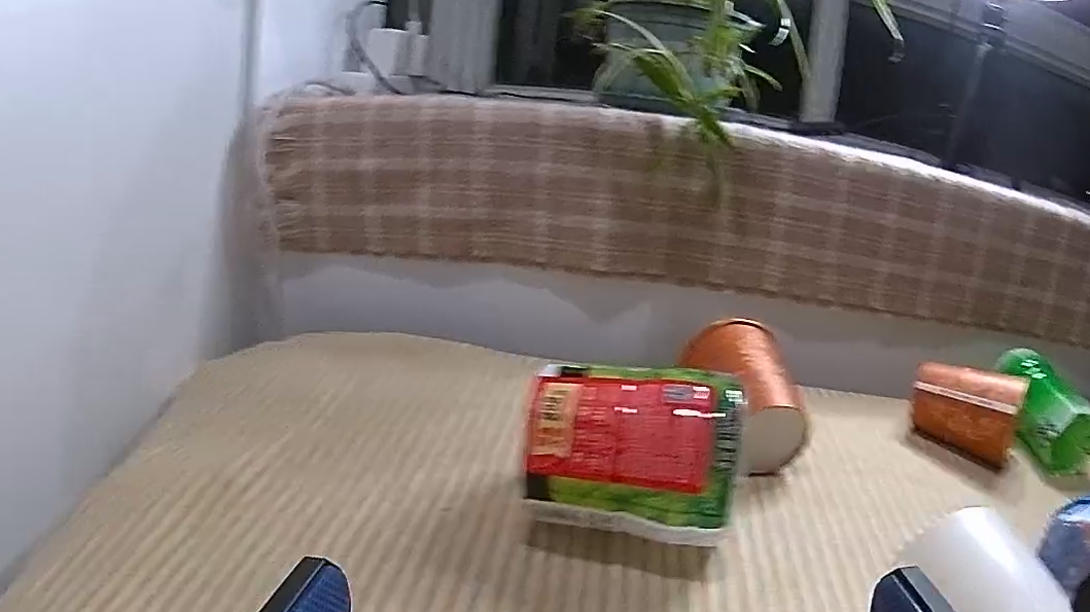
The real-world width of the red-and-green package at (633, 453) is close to 94 mm.
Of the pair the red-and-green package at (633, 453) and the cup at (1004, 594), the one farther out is the red-and-green package.
